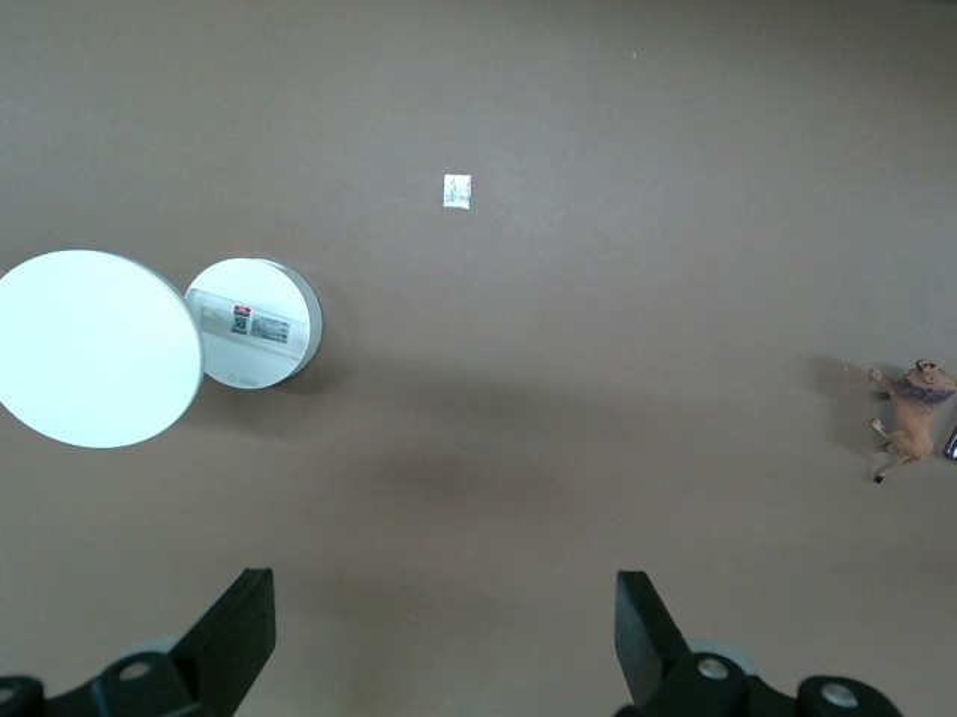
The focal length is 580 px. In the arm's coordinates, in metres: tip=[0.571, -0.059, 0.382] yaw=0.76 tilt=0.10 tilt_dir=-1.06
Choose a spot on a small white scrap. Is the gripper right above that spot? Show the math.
Small white scrap: at (456, 194)
Spot straight below the gripper: (482, 356)
Offset right in the picture ≈ -0.021 m
Offset up in the picture ≈ 0.149 m
Picture right, in the arm's axes = (cos(yaw), sin(yaw)) = (cos(0.76), sin(0.76)) = (0.725, 0.689)
Picture up, in the arm's axes = (-sin(yaw), cos(yaw)) = (-0.689, 0.725)
Move = offset right · picture right + offset up · picture up = -0.021 · (0.725, 0.689) + 0.149 · (-0.689, 0.725) = (-0.118, 0.094) m
Goal = tip + move = (0.571, -0.059) + (-0.118, 0.094) = (0.453, 0.035) m
Distance to move = √((-0.118)² + 0.094²) = 0.151 m
Lined up (within 0.02 m)? 0.151 ≥ 0.02, so no
